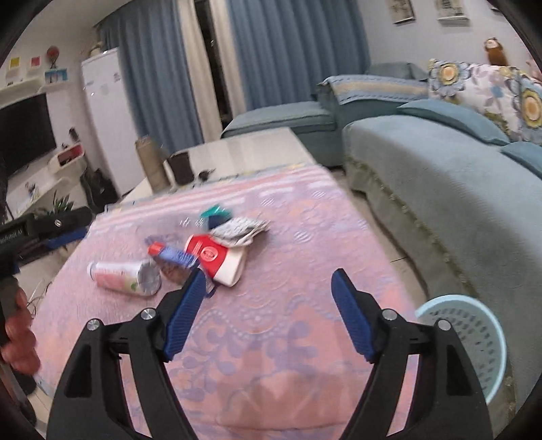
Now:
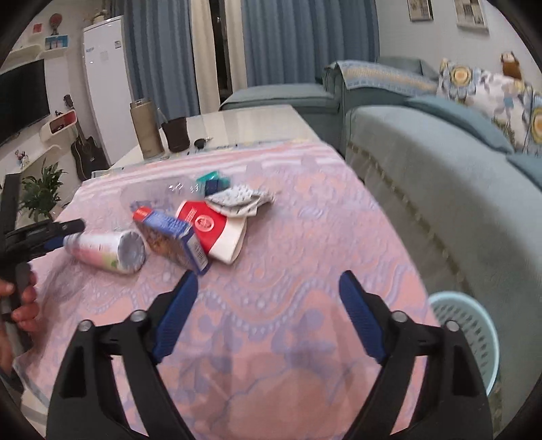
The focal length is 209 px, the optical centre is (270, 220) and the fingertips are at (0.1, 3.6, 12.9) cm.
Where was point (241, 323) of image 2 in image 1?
[242, 334]
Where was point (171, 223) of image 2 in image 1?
[181, 256]
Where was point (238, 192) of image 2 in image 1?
[238, 223]
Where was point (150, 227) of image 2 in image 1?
[163, 259]
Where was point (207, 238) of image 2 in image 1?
[211, 266]
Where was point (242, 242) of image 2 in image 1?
[241, 268]
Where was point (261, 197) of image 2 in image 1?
[255, 228]
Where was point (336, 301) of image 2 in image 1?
[322, 313]
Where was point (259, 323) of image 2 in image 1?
[256, 334]
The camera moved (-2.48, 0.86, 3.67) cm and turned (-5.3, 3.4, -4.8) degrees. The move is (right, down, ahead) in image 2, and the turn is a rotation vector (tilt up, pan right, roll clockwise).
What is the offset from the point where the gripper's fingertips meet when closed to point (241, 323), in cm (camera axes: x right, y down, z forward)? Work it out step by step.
In image 1: (242, 334)
Lens distortion: too large to triangulate
Estimated depth ≈ 15.8 cm
Right of the camera ≈ -2.4 cm
Down from the camera ≈ 8.6 cm
From the fingertips = (right, down, depth) - fingertips = (-2.4, 8.6, 15.8) - (0.1, 3.6, 12.9) = (-2.5, 5.0, 2.9) cm
Between the fingers? no
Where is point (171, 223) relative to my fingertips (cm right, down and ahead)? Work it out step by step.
In image 1: (181, 256)
Lens distortion: small
Without the rotation = (181, 256) rotated by (5.3, -3.4, 4.8) degrees = (165, 229)
Shift in x = 165 - 171 = -6 px, too small to triangulate
Estimated depth ≈ 17.6 cm
Right of the camera ≈ -9.0 cm
Down from the camera ≈ 0.2 cm
From the fingertips = (right, down, depth) - fingertips = (-9.0, 0.2, 17.6) - (0.1, 3.6, 12.9) = (-9.1, -3.4, 4.7) cm
Between the fingers? no
